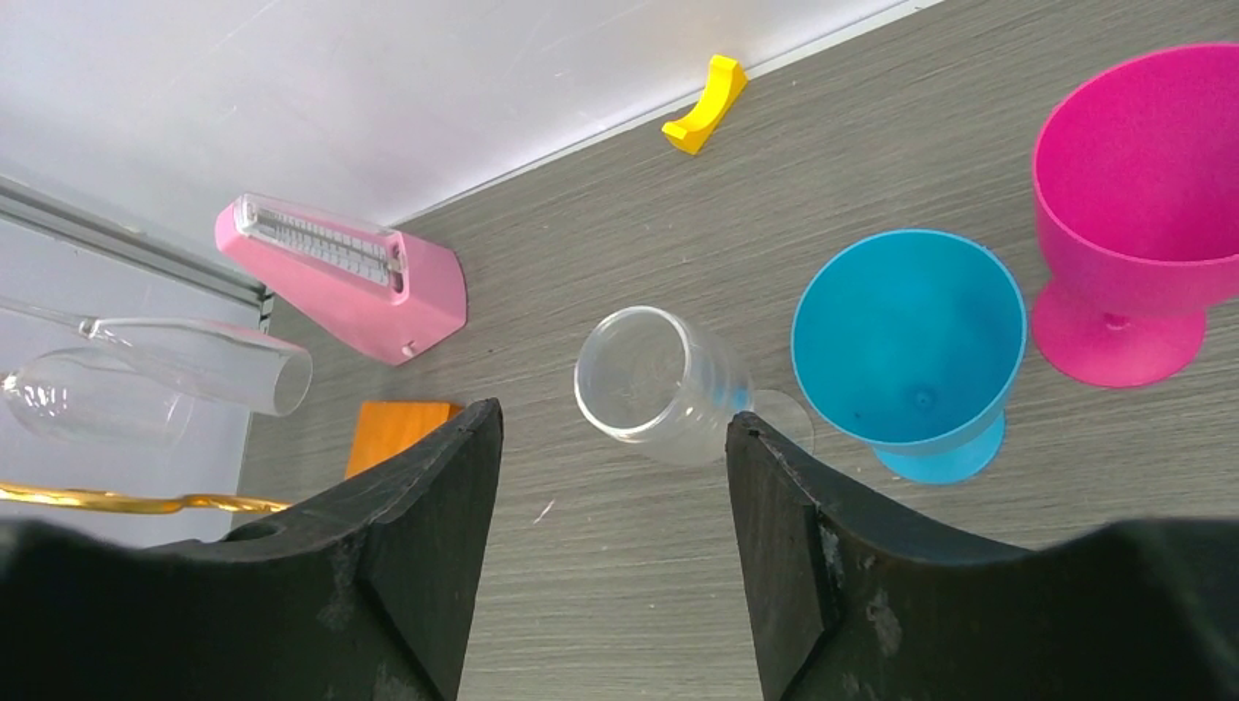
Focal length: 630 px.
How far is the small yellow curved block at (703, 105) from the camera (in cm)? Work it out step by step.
Physical span ≈ 8.0 cm
Opposite edges: (675, 146), (735, 62)
Span in pixels = √((735 - 675)² + (146 - 62)²) = 103 px
Distance = focal length × physical span / span in pixels = 630 × 8.0 / 103 = 48.9 cm
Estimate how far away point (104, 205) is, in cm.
67.7
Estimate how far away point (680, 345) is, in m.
0.28
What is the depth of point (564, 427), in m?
0.51
